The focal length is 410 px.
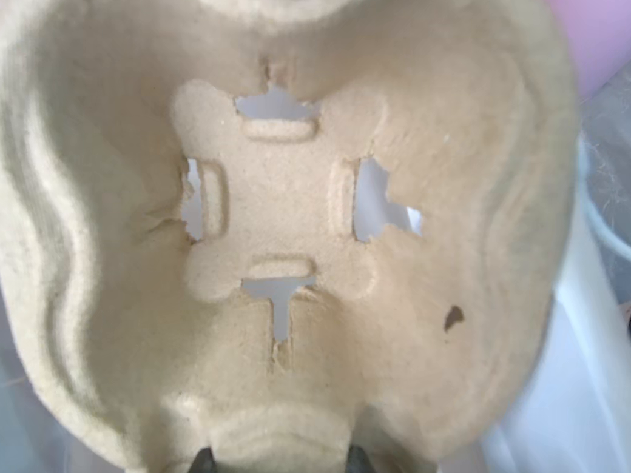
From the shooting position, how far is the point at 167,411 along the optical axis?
0.090m

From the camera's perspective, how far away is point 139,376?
9.0 cm

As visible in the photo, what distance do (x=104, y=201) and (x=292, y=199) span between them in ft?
0.162

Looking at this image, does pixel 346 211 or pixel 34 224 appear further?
pixel 346 211

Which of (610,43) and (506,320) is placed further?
(610,43)

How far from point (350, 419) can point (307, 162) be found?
60 millimetres

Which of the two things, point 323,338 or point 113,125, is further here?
point 323,338

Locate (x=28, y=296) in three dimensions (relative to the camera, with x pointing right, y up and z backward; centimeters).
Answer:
(-5.3, -1.0, -7.1)

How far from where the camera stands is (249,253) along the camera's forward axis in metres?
0.114

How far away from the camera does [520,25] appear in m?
0.069

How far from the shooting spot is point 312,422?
0.296ft

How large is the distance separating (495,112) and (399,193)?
0.032 meters

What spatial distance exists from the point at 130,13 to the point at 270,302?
0.072 m

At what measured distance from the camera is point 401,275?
110mm

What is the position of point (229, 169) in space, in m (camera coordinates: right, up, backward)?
(-0.023, 0.016, -0.106)

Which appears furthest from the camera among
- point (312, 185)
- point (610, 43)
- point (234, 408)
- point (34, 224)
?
point (610, 43)

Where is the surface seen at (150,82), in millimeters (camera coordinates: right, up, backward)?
(-35, 30, -83)

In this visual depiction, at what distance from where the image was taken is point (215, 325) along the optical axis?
0.106m

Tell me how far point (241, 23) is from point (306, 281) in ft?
0.221

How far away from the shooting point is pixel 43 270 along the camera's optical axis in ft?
0.229

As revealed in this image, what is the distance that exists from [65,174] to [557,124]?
8.6 cm

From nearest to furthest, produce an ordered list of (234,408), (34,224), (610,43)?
(34,224) < (234,408) < (610,43)

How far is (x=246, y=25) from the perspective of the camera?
70mm
